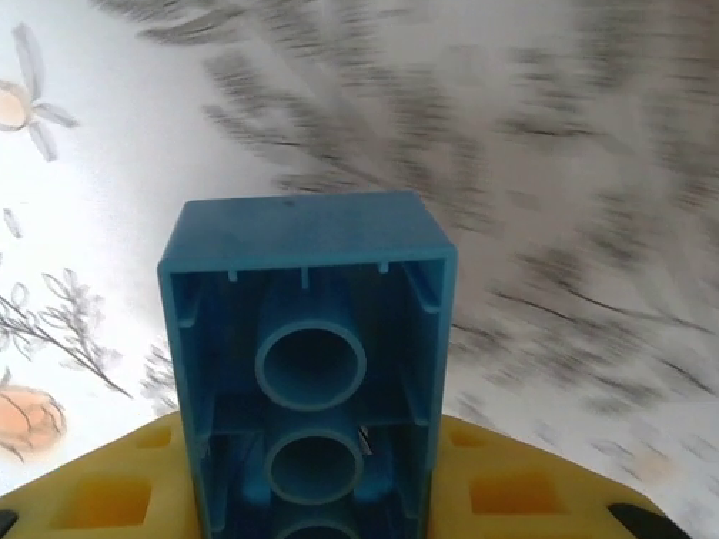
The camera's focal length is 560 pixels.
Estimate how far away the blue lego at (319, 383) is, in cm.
6.3
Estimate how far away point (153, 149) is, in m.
0.101
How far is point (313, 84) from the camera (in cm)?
9.9
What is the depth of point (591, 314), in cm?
11.9
